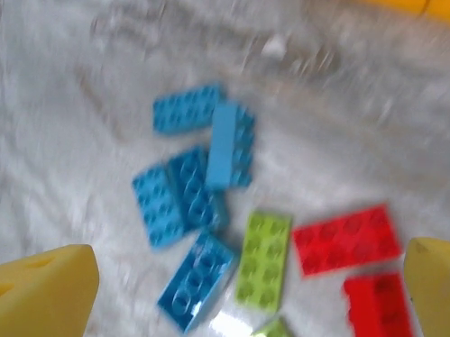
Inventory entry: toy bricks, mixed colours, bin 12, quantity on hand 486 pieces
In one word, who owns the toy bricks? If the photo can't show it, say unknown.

Unknown

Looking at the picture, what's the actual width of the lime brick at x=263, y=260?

approx. 32 millimeters

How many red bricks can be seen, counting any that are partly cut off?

Two red bricks

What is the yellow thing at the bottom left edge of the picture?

A gripper finger

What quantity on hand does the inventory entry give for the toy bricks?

The entry gives a quantity on hand of 486 pieces.

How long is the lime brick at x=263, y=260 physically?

approx. 65 millimeters

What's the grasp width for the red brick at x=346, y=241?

approx. 31 millimeters

